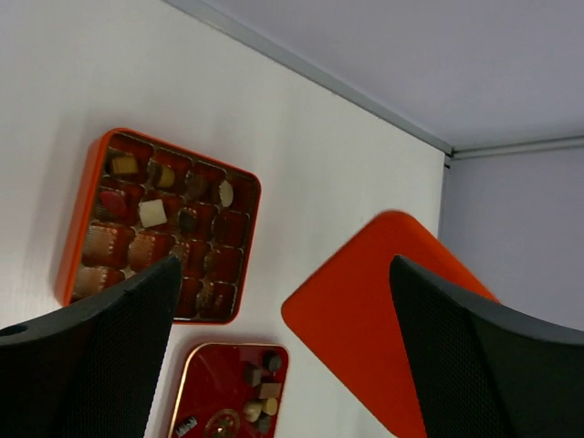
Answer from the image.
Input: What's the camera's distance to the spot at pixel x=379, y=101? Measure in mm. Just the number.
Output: 673
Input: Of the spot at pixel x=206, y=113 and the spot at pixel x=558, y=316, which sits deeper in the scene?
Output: spot at pixel x=558, y=316
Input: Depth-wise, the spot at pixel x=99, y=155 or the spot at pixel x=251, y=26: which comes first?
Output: spot at pixel x=99, y=155
